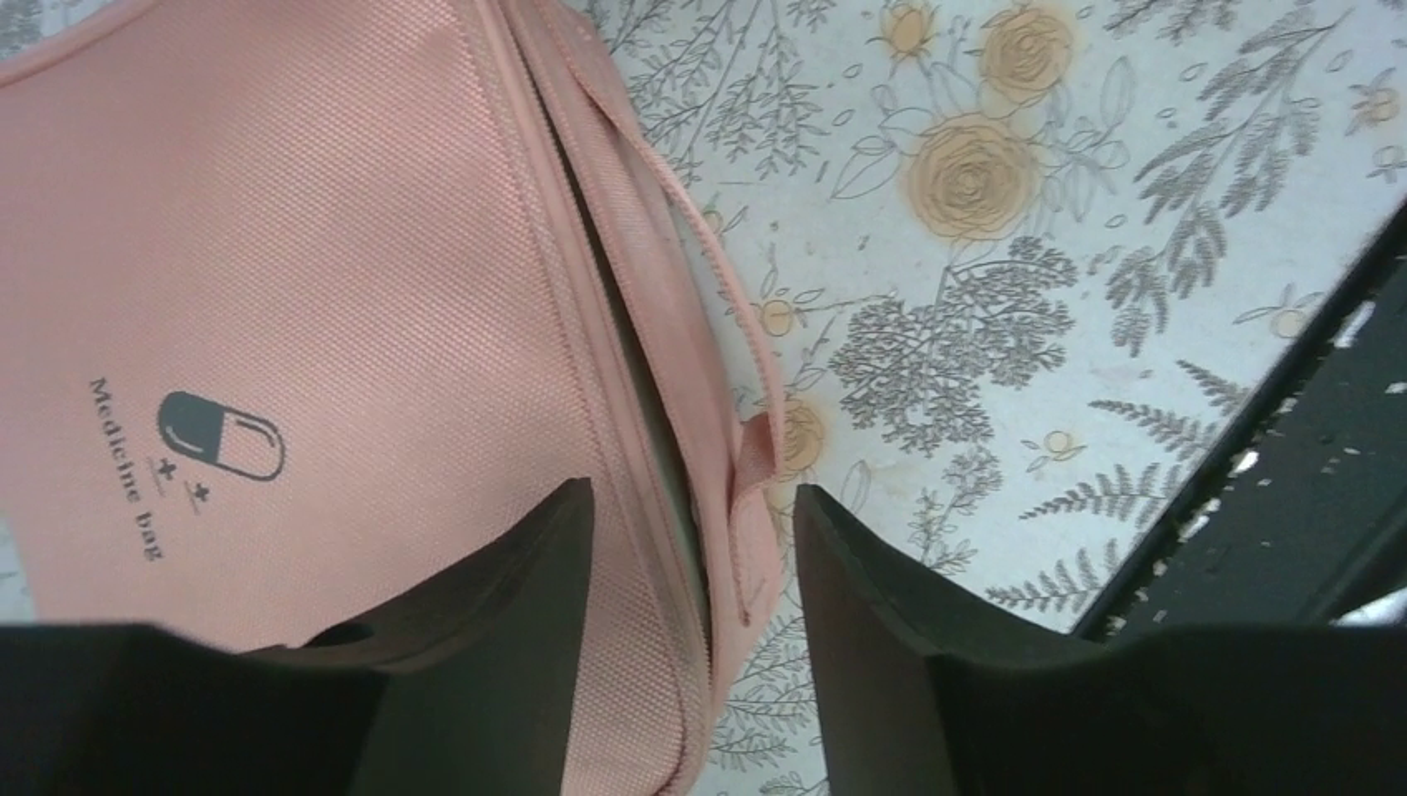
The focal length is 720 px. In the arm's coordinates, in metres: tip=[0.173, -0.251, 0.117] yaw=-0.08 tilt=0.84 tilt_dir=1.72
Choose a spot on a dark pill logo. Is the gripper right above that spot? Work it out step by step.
Dark pill logo: at (218, 435)
Spot straight below the gripper: (774, 441)
Offset right in the image: about -0.131 m
Offset up in the image: about 0.008 m
Image right, in the arm's axes = (cos(yaw), sin(yaw)) = (cos(-0.08), sin(-0.08)) = (0.997, -0.080)
Image up, in the arm's axes = (-sin(yaw), cos(yaw)) = (0.080, 0.997)
Move = offset right * image right + offset up * image up = -0.131 * (0.997, -0.080) + 0.008 * (0.080, 0.997) = (-0.130, 0.018) m
New position = tip + move = (0.173, -0.251) + (-0.130, 0.018) = (0.043, -0.233) m
Length of the move = sqrt((-0.130)^2 + 0.018^2) = 0.131 m
Lined up (within 0.02 m)? 0.131 >= 0.02, so no
